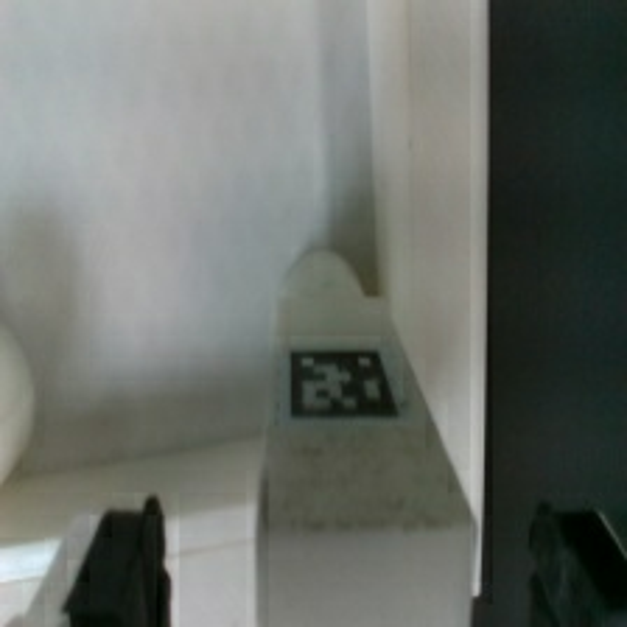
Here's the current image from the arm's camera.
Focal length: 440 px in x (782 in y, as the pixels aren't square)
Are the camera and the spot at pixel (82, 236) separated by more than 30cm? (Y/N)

N

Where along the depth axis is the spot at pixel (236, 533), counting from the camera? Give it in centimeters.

approx. 13.2cm

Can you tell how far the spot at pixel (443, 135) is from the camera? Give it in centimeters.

approx. 11.6cm

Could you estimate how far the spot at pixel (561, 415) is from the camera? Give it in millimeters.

approx. 163mm

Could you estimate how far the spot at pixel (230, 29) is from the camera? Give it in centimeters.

approx. 13.4cm

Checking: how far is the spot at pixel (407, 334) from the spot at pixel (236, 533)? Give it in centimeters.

approx. 6.0cm

